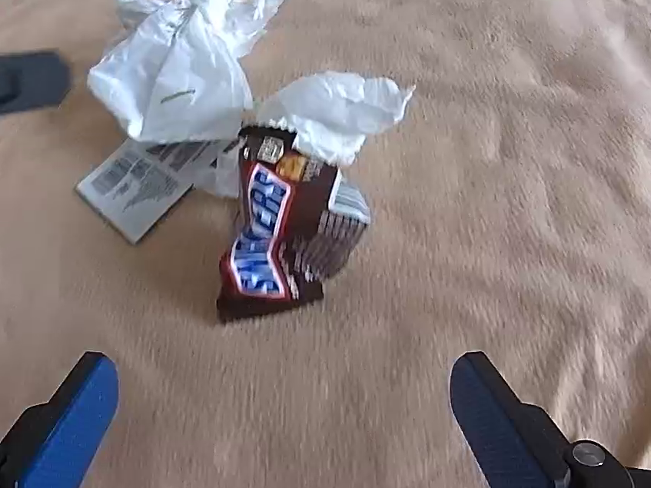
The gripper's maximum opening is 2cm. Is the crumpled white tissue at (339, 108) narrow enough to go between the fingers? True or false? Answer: false
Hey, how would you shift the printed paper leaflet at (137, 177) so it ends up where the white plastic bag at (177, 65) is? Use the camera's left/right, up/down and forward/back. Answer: 2.0cm to the right, 5.6cm up, 0.6cm back
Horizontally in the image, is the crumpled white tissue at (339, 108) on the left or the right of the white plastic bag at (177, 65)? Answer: right
